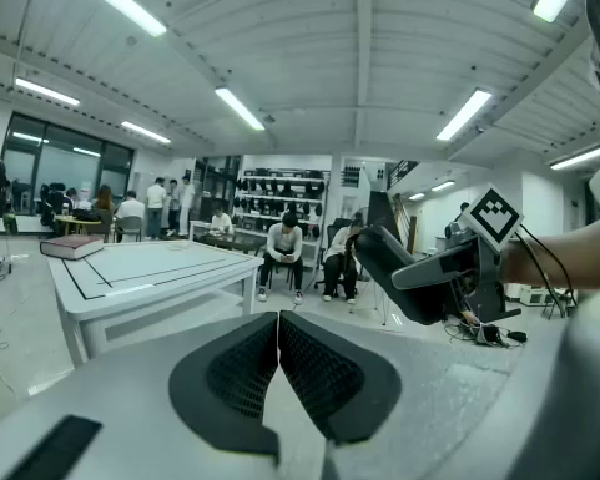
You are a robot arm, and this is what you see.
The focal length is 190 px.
camera range to point (326, 134) (feet) = 12
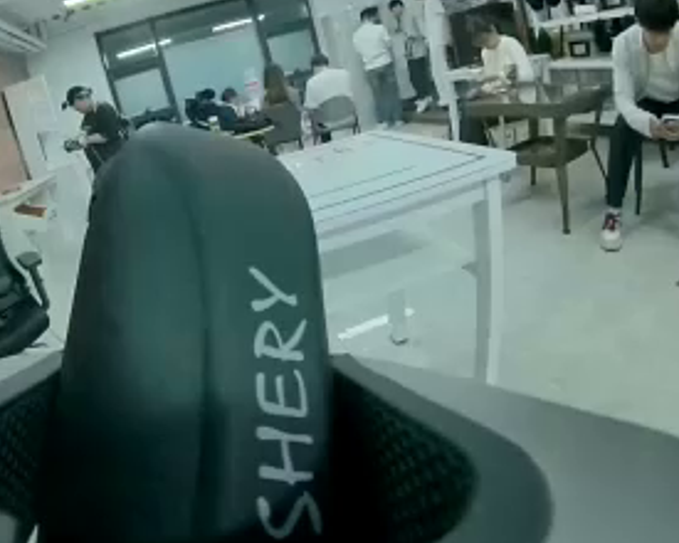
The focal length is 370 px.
camera range to point (314, 13) (feet) = 15
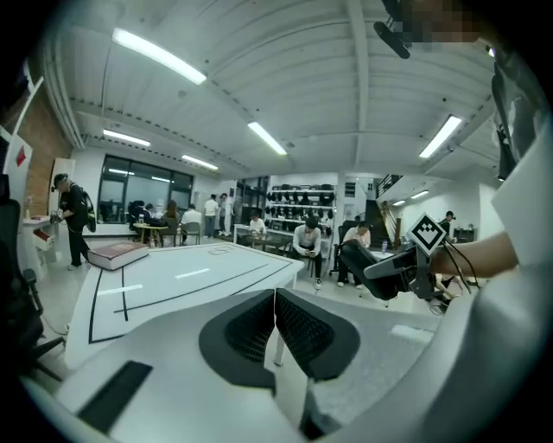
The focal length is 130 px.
camera range to point (352, 225) (feet) = 8
